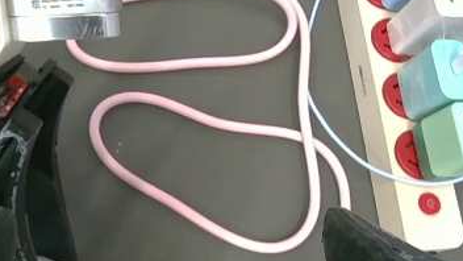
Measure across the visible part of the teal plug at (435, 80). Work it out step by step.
Real span ≈ 4.1 cm
Edges: (424, 49), (445, 106)
Span in pixels = √((445 - 424)² + (106 - 49)²) = 61 px
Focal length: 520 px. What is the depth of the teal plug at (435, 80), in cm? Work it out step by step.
Depth = focal length × real span / span in pixels = 520 × 4.1 / 61 = 35.0 cm
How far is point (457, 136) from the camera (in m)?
0.318
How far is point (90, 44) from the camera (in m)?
0.377
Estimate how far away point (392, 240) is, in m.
0.115
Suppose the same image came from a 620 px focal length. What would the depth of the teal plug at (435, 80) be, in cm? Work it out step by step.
Depth = focal length × real span / span in pixels = 620 × 4.1 / 61 = 41.7 cm
